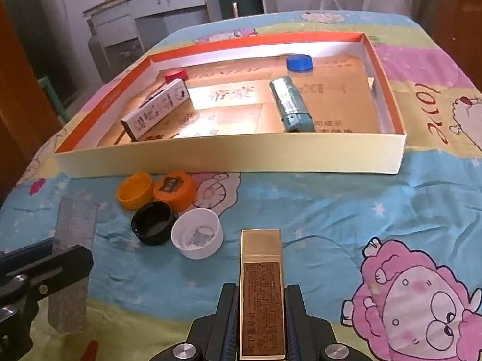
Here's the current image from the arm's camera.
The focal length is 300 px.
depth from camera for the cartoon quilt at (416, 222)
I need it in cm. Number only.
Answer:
16.6
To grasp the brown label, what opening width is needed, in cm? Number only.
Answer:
1.4
